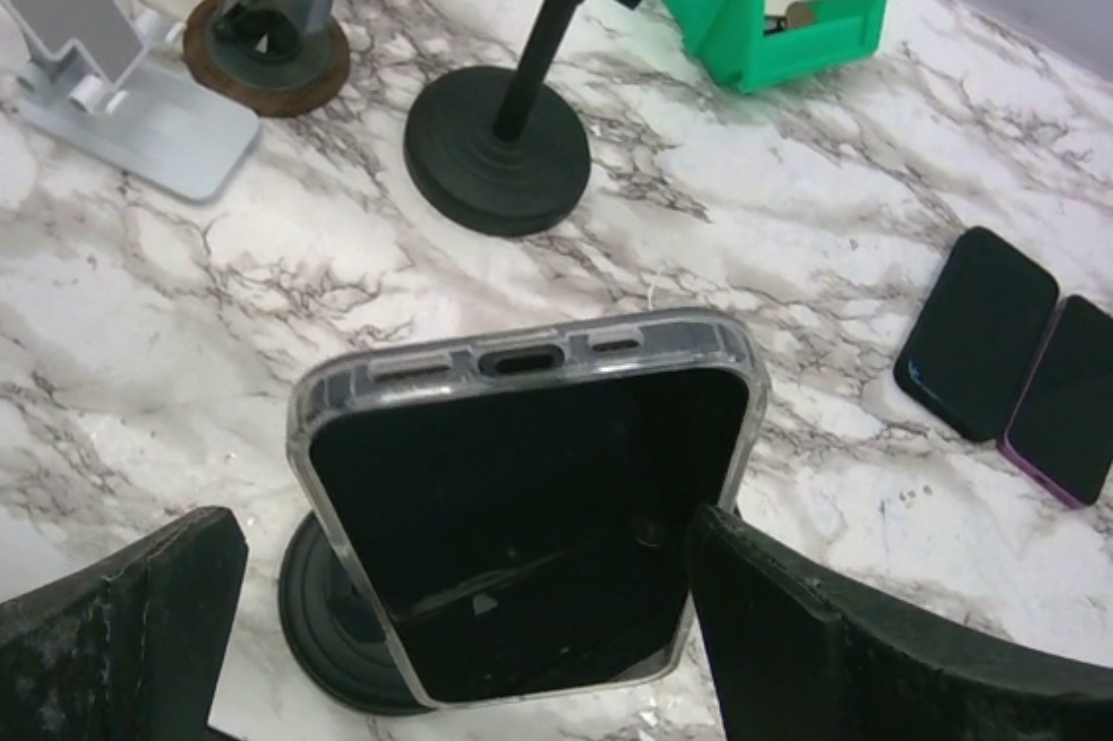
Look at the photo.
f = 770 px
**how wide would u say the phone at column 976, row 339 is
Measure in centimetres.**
8.0 cm

